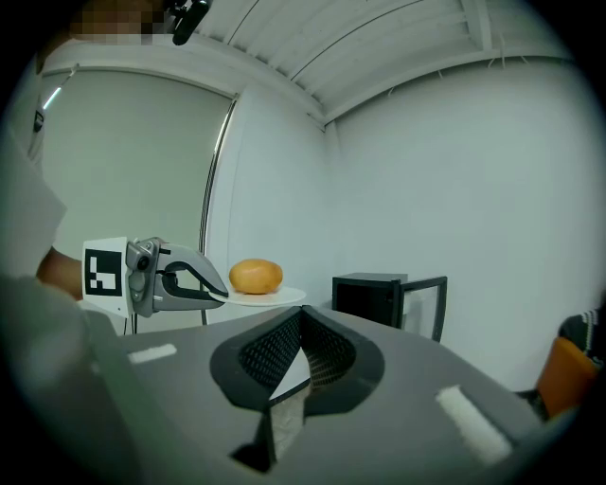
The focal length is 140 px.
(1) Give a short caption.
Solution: Gripper holding a plate near a black appliance
(2) Is the plate at pixel (270, 297) more than 27 centimetres from where the picture was taken? (yes/no)
Solution: no
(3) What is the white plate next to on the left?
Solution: a grey gripper
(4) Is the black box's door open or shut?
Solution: open
(5) Estimate the camera's range to the spot at pixel (272, 304). I need it in cm.
Solution: 16.4 centimetres
